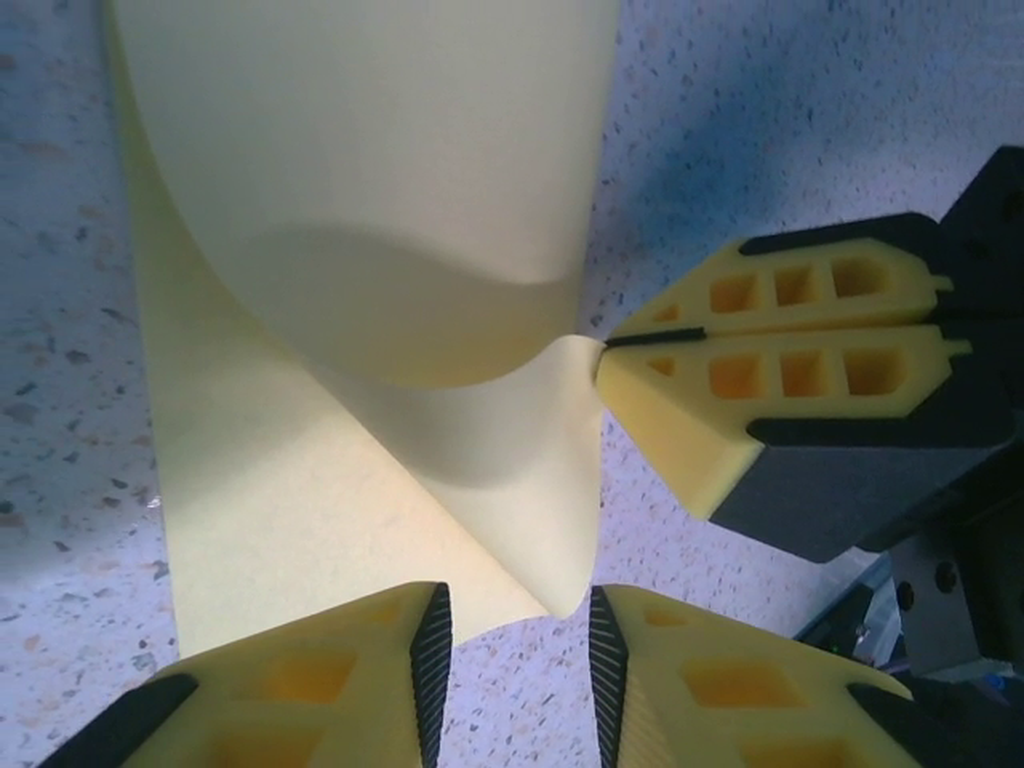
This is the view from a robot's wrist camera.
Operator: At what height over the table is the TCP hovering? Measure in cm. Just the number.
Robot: 4.9
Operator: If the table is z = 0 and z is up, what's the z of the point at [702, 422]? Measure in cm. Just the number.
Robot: 4.8
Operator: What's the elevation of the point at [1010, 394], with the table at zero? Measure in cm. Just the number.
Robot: 8.7
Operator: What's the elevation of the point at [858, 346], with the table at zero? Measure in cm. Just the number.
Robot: 6.3
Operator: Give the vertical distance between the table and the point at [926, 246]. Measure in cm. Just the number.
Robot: 6.3
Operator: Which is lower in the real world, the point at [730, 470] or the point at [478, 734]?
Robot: point at [478, 734]
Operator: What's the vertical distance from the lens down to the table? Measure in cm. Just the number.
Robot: 10.1
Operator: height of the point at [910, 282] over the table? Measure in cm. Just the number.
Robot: 6.5
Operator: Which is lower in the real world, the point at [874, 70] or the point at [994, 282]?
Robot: point at [874, 70]
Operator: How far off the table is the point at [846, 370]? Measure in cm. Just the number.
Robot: 6.4
